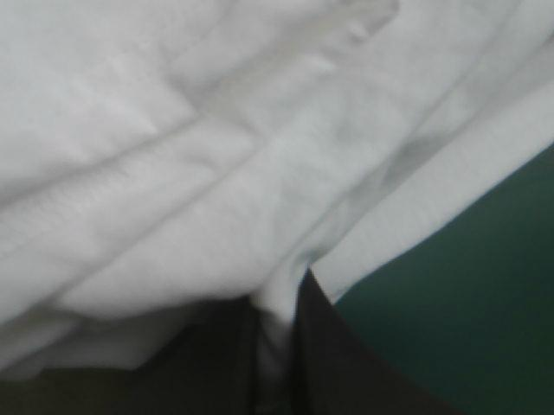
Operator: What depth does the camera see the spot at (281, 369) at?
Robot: About 3.9 inches.
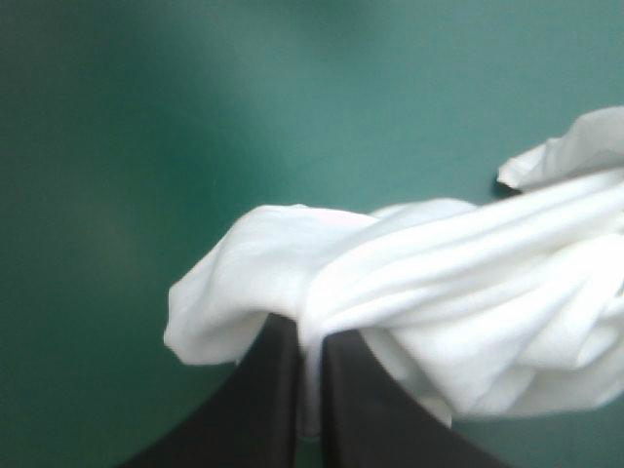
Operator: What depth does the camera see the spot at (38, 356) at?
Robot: About 13.2 inches.
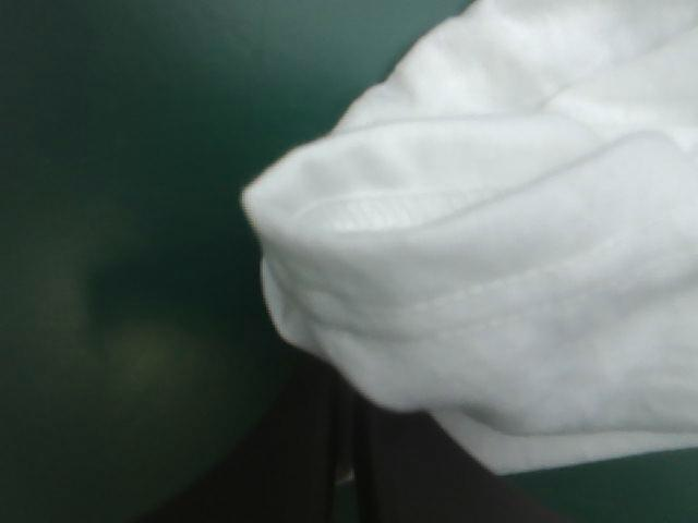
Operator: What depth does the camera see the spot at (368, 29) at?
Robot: About 4.0 inches.
